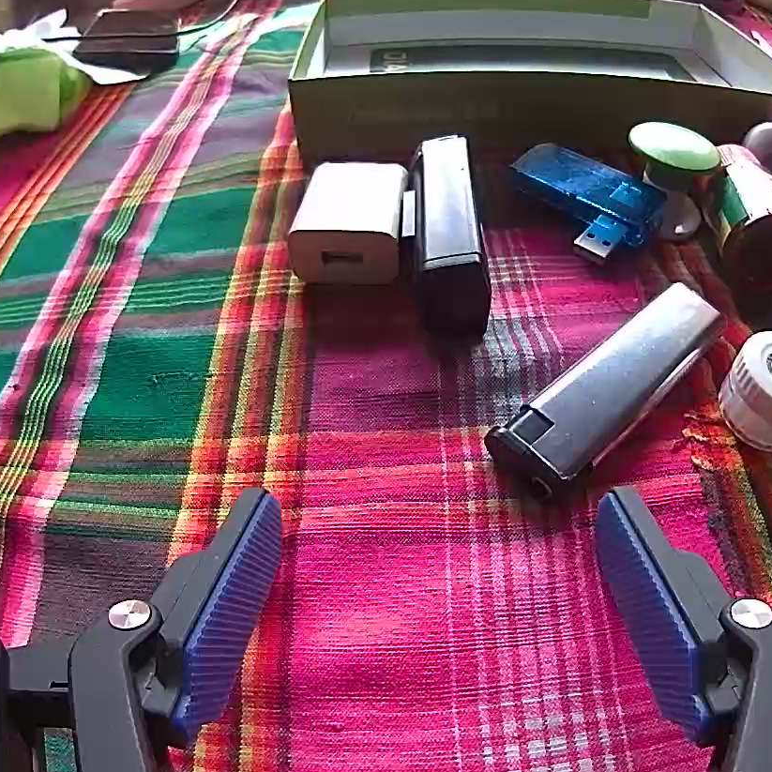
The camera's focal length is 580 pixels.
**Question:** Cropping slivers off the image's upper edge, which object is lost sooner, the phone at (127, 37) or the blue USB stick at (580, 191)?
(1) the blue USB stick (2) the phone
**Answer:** (2) the phone

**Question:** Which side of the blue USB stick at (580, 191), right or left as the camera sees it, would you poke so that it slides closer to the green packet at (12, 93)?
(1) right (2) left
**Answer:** (1) right

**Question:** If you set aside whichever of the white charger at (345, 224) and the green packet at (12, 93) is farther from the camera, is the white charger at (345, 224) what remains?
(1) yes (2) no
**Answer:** (1) yes

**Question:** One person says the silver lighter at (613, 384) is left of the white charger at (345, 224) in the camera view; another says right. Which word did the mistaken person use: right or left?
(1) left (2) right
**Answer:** (1) left

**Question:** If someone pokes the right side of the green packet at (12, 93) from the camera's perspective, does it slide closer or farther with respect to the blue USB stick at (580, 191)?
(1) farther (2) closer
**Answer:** (1) farther

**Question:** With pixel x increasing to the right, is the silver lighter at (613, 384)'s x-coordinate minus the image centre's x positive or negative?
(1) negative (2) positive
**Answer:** (2) positive

